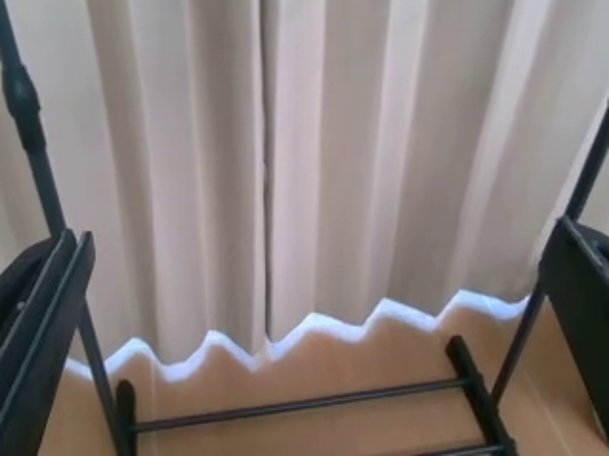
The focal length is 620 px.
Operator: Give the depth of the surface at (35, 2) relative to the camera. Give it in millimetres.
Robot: 886 millimetres
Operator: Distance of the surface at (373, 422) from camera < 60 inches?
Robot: yes
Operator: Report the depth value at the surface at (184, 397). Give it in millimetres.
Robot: 1342 millimetres
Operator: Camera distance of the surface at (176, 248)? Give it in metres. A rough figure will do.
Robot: 1.20 metres
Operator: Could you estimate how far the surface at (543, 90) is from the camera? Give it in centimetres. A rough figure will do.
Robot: 120 centimetres
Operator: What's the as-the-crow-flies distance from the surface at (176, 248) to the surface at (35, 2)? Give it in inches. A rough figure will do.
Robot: 19 inches
